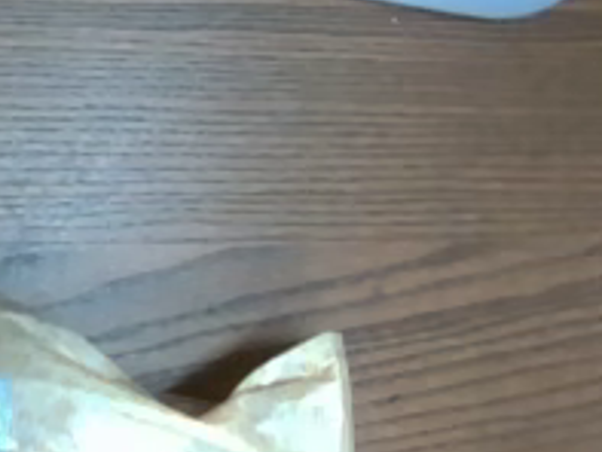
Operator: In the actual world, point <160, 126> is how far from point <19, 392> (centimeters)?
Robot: 12.2 cm
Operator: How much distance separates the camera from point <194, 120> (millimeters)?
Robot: 382 mm
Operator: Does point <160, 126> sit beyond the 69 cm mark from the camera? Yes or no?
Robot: No
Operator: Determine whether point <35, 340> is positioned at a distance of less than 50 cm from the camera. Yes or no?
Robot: Yes
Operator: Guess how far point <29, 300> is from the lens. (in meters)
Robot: 0.353 m
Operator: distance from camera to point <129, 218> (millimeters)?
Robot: 370 mm
